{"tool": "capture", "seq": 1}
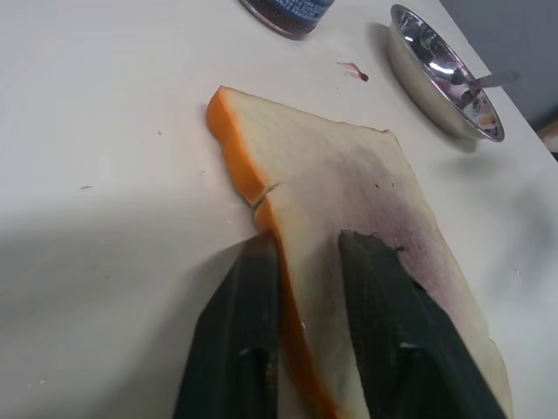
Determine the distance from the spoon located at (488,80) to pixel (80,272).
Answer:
The estimated distance from pixel (80,272) to the spoon located at (488,80) is 0.357 metres.
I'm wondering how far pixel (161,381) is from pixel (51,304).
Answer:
A straight line from pixel (51,304) to pixel (161,381) would be 0.027 metres long.
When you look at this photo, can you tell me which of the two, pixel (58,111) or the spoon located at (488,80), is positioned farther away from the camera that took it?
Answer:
For pixel (58,111) versus the spoon located at (488,80), the deeper object is the spoon located at (488,80).
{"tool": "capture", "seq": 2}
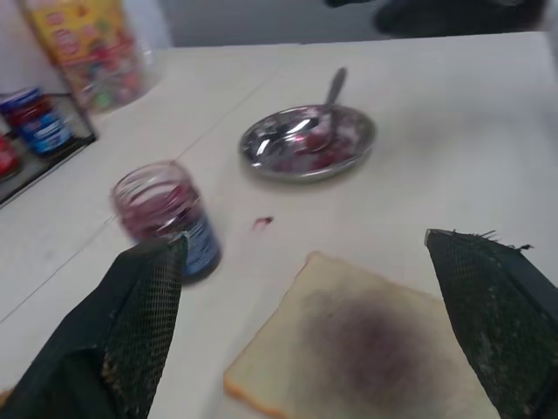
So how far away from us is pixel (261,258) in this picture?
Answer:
Pixel (261,258) appears at a camera distance of 0.266 metres.
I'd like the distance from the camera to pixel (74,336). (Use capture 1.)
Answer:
The distance between the camera and pixel (74,336) comes out to 0.067 metres.
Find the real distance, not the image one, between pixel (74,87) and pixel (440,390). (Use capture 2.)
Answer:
The distance of pixel (74,87) from pixel (440,390) is about 0.600 metres.
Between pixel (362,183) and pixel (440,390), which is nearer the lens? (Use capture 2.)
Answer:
Of pixel (440,390) and pixel (362,183), the camera is closer to pixel (440,390).
